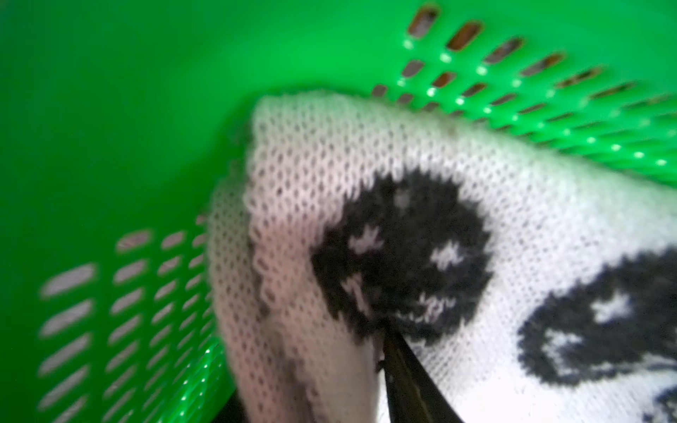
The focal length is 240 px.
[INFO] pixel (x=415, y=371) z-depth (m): 0.07
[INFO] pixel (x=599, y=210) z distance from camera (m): 0.08
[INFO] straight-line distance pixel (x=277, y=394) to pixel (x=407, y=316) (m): 0.06
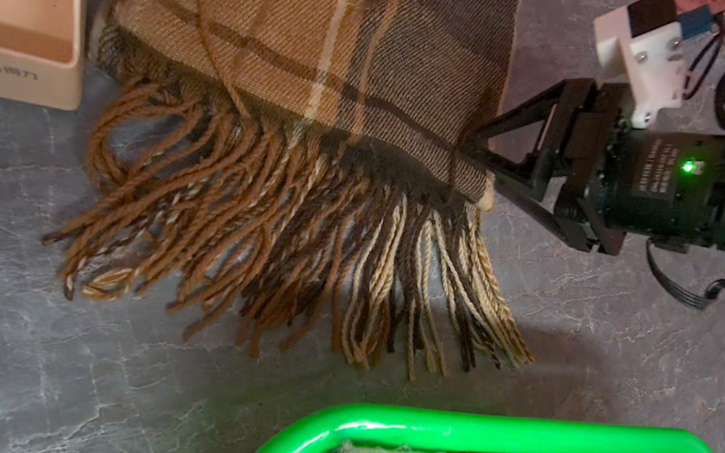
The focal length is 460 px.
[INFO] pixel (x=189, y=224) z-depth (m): 0.26
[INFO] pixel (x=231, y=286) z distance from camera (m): 0.27
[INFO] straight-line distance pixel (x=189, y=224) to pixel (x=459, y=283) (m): 0.20
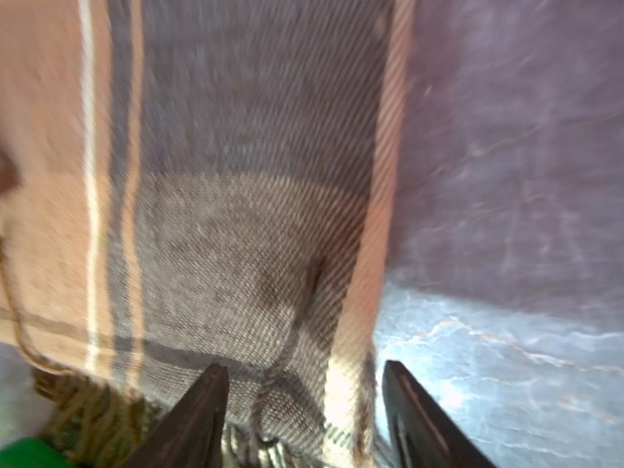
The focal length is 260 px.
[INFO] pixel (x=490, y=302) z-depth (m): 0.12
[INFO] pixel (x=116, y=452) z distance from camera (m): 0.21
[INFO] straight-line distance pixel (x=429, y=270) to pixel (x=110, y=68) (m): 0.17
